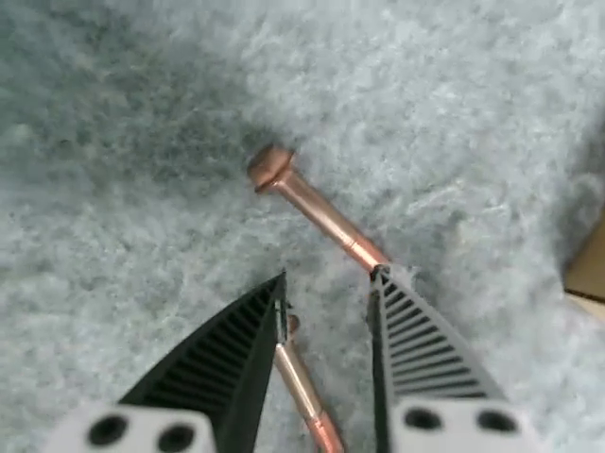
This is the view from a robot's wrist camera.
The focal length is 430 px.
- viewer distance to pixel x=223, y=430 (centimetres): 8
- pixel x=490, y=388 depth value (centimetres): 8
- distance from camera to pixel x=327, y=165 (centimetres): 16
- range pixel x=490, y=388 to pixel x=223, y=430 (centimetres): 5
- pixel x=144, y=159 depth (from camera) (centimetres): 14
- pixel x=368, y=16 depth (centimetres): 16
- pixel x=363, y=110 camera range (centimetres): 16
